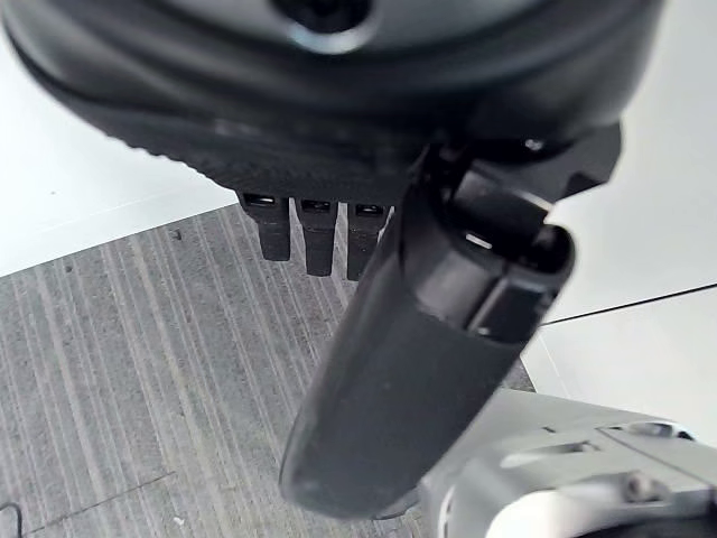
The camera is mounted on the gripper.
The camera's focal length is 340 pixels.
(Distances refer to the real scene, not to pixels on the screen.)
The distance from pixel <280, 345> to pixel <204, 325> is 14.6cm.
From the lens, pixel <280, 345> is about 64.2cm away.
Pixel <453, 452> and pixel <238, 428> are 60.0cm apart.
